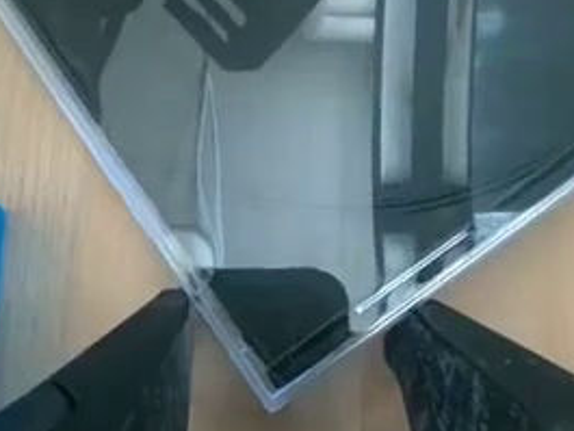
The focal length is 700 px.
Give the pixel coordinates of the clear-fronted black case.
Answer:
(447,27)

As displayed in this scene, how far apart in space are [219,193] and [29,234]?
1.16 inches

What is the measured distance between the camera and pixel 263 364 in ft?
0.33

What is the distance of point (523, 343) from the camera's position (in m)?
0.10

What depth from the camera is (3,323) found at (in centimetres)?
10.1

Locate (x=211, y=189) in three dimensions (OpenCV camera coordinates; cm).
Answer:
(-1.2, -0.4, 10.7)

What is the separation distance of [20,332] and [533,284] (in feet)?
0.25

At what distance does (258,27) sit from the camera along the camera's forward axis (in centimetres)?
11.1

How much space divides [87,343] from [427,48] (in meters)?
0.07

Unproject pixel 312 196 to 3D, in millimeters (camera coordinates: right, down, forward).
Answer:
(4, -3, 106)

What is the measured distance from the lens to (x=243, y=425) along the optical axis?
0.10 meters

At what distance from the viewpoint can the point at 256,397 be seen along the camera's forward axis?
10.0 centimetres

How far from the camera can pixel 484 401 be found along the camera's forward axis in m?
0.08

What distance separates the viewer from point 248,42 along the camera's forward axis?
0.362 ft
